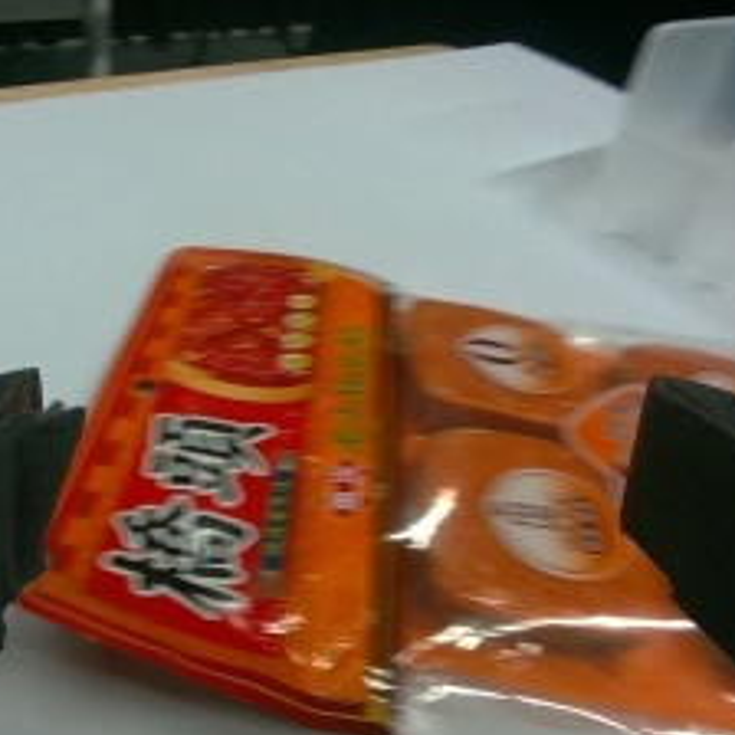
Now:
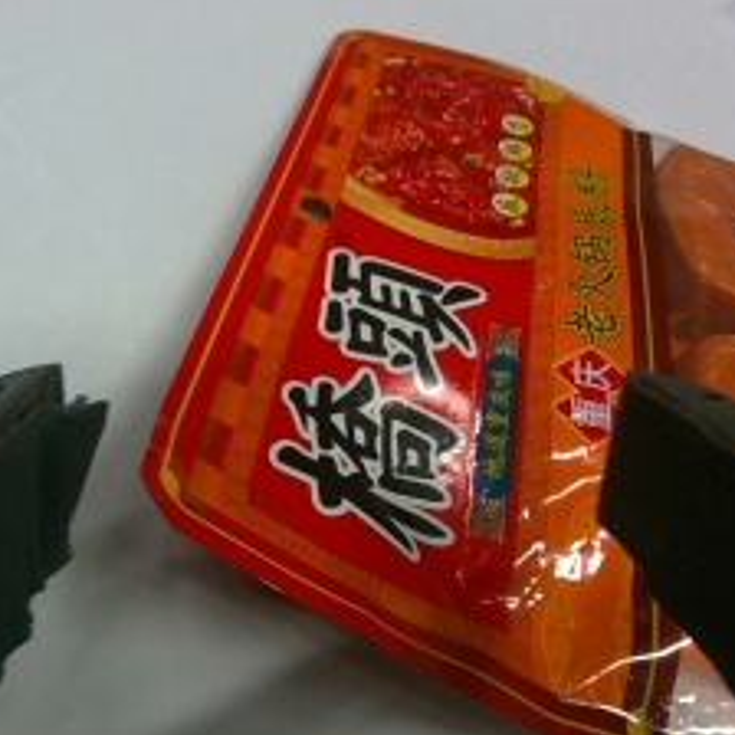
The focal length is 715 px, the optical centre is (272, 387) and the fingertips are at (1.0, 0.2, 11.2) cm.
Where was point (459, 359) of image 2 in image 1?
[253, 478]
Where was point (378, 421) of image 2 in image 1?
[190, 529]
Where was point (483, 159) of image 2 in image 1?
[276, 331]
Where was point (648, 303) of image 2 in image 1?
[390, 418]
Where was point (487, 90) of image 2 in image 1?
[280, 279]
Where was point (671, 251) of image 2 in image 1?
[409, 377]
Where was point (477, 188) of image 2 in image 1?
[269, 353]
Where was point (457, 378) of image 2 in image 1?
[251, 491]
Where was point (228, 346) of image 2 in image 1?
[75, 493]
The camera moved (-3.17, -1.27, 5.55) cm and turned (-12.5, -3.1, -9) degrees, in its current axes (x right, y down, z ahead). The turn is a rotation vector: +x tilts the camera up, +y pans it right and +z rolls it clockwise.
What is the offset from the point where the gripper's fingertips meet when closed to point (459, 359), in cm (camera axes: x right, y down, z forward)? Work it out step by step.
Match in image 1: (253, 478)
Lens distortion: small
With the camera's turn undone = (253, 478) rotated by (12.5, 3.1, 9) degrees = (290, 321)
Shift in x = 290 - 459 = -169 px
Pixels from centre = 290 - 272 = 18 px
Depth = (focal length * move right - pixels from centre * move ahead) / shift = (715 * (-3.17) - 18 * 5.55) / (-169) = (-2266.55 - 99.9) / (-169) = -2366.45 / (-169) = 14.0 cm
Right of the camera = (x - centre x) * depth / focal length = (459 - 272) * 14.0 / 715 = 3.7 cm
Down from the camera = (y - centre y) * depth / focal length = (359 - 387) * 14.0 / 715 = -0.5 cm
From the fingertips = (right, down, depth) - fingertips = (3.7, -0.5, 14.0) - (1.0, 0.2, 11.2) = (2.7, -0.7, 2.8) cm
Would the fingertips close on that exact spot? no
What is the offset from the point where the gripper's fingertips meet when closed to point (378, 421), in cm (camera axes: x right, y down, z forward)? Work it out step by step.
Match in image 1: (190, 529)
Lens distortion: small
With the camera's turn undone = (190, 529) rotated by (12.5, 3.1, 9) degrees = (221, 360)
Shift in x = 221 - 378 = -157 px
Pixels from centre = 221 - 272 = -51 px
Depth = (focal length * move right - pixels from centre * move ahead) / shift = (715 * (-3.17) - (-51) * 5.55) / (-157) = (-2266.55 - (-283.05)) / (-157) = -1983.5 / (-157) = 12.6 cm
Right of the camera = (x - centre x) * depth / focal length = (378 - 272) * 12.6 / 715 = 1.9 cm
Down from the camera = (y - centre y) * depth / focal length = (421 - 387) * 12.6 / 715 = 0.6 cm
From the fingertips = (right, down, depth) - fingertips = (1.9, 0.6, 12.6) - (1.0, 0.2, 11.2) = (0.9, 0.4, 1.4) cm
Would the fingertips close on that exact spot? maybe
